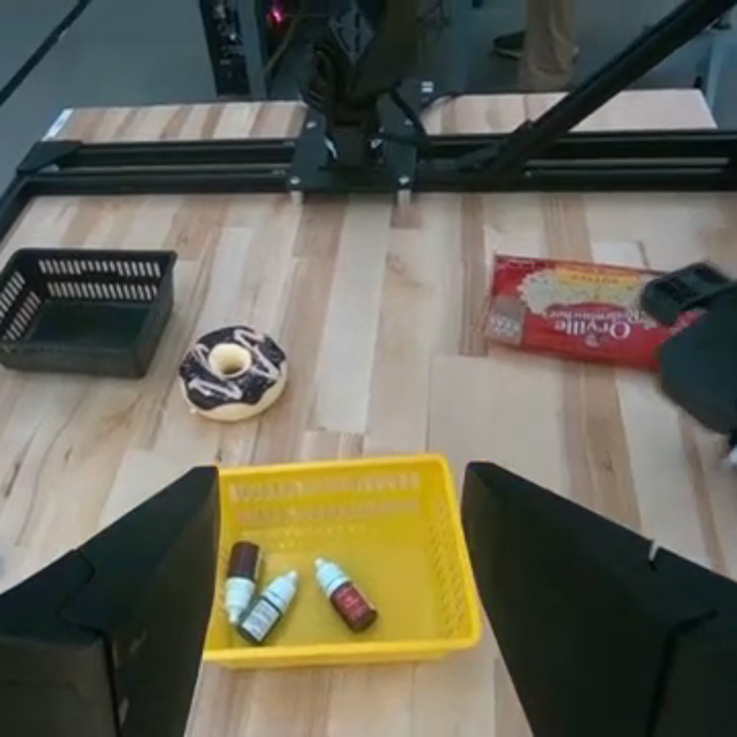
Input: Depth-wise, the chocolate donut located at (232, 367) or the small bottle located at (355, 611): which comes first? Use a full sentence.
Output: Looking at the chocolate donut located at (232, 367) and the small bottle located at (355, 611), the camera sits closer to the small bottle.
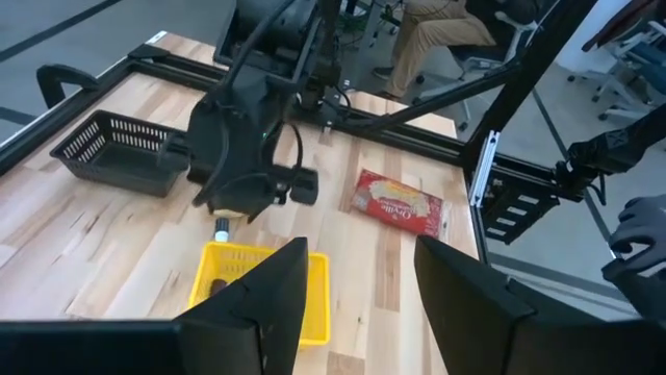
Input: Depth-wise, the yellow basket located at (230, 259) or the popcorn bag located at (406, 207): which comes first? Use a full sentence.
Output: Looking at the yellow basket located at (230, 259) and the popcorn bag located at (406, 207), the camera sits closer to the yellow basket.
